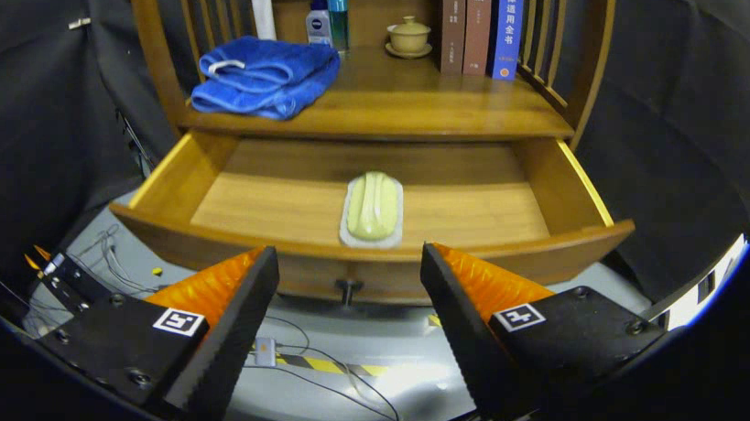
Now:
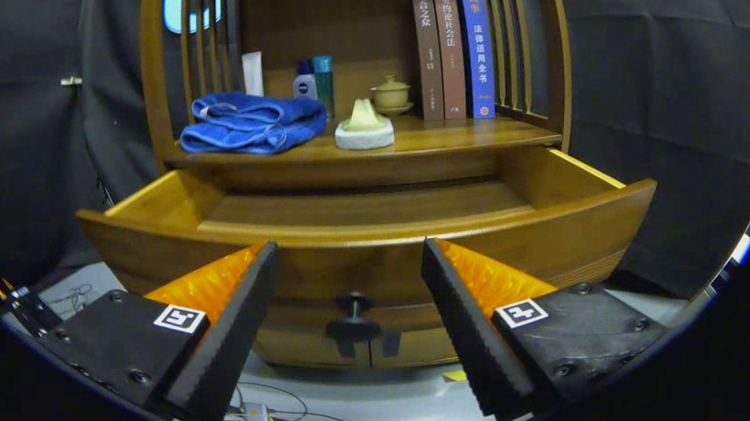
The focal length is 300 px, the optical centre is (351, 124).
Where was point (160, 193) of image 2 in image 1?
[177, 162]
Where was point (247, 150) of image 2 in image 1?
[257, 114]
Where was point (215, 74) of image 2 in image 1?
[222, 14]
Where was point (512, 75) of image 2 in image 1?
[541, 39]
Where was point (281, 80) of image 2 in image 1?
[294, 14]
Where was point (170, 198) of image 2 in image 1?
[187, 163]
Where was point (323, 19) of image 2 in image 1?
out of view
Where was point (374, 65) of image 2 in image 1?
[393, 1]
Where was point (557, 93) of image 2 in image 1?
[584, 82]
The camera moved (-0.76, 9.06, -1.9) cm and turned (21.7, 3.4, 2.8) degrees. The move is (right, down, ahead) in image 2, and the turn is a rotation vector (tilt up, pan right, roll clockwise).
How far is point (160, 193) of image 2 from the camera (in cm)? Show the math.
Match in image 1: (177, 162)
Lens distortion: too large to triangulate
Depth by eye ≈ 30.5 cm
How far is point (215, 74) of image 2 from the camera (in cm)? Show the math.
Match in image 1: (222, 14)
Lens distortion: too large to triangulate
Depth by eye ≈ 52.2 cm
